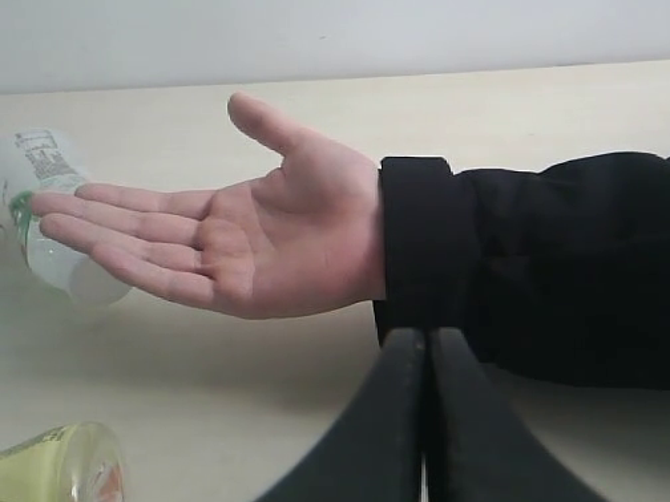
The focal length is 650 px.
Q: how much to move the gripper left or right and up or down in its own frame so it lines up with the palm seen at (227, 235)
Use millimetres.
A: left by 90 mm and down by 51 mm
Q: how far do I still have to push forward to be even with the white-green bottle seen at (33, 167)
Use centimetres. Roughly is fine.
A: around 31 cm
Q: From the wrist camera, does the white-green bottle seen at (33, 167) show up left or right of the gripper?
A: left
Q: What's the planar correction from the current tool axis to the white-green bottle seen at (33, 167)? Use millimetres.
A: left by 251 mm and down by 60 mm
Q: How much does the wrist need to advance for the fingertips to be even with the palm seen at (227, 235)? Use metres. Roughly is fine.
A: around 0.18 m
